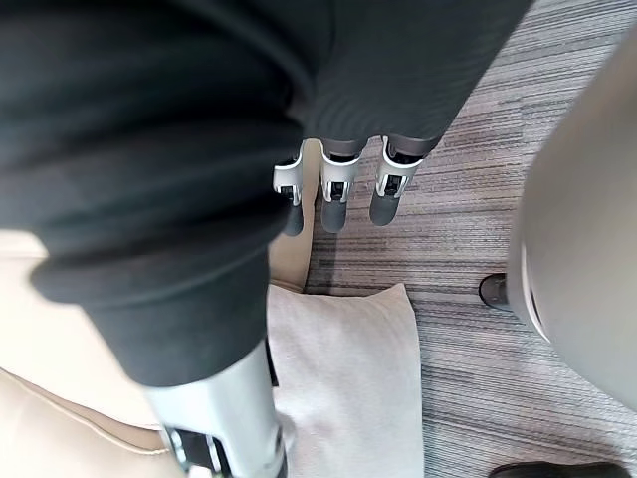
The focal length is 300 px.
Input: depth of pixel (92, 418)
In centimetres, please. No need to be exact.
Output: Around 37 centimetres.
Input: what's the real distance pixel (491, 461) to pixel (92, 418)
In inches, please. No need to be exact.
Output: Around 24 inches.
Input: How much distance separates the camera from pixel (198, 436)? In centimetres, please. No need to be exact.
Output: Around 8 centimetres.
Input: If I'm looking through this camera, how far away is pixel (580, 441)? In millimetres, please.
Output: Around 449 millimetres.
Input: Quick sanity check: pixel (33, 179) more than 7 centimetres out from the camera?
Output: No.
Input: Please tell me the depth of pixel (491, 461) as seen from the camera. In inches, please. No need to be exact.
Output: Around 19 inches.
